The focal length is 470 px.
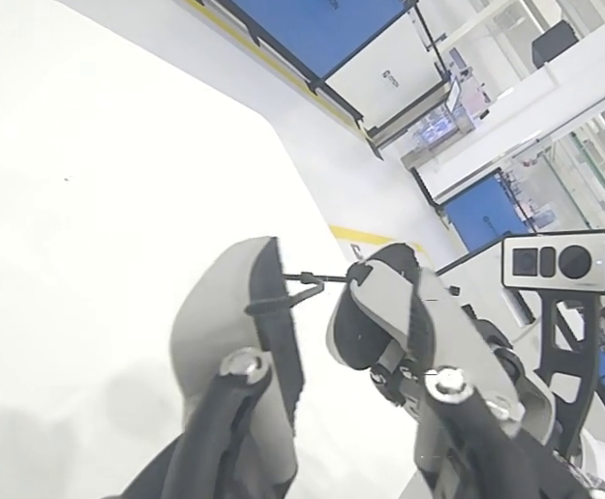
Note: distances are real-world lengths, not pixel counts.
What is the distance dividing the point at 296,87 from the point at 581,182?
357.6 centimetres

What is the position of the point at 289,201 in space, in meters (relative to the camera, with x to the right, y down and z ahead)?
(-0.015, -0.066, 0.631)

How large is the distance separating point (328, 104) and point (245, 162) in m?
3.174

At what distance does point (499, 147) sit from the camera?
375.7cm

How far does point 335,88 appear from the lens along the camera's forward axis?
11.776 feet

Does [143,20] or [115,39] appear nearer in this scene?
[115,39]

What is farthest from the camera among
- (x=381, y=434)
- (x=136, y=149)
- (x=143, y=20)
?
(x=143, y=20)

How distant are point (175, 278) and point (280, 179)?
0.306 meters

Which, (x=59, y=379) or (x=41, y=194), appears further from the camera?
(x=41, y=194)

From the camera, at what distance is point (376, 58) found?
11.241 ft

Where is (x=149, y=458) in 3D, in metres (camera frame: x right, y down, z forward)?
(-0.091, 0.127, 0.269)

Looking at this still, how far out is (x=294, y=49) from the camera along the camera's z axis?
301.2 centimetres

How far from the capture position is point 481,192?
4.429 metres

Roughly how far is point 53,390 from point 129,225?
0.148 meters

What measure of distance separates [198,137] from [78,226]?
229mm

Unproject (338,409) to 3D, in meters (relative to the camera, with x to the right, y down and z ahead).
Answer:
(0.039, 0.171, 0.456)

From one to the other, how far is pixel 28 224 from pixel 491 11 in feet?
17.484

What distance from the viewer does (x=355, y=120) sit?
4053 millimetres

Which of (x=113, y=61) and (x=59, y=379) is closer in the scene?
(x=59, y=379)

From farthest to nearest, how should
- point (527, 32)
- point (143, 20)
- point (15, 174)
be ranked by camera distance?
1. point (527, 32)
2. point (143, 20)
3. point (15, 174)

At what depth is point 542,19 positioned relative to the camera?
4693 mm

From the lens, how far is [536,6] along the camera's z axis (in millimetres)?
4720

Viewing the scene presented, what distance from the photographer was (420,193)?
4657 millimetres
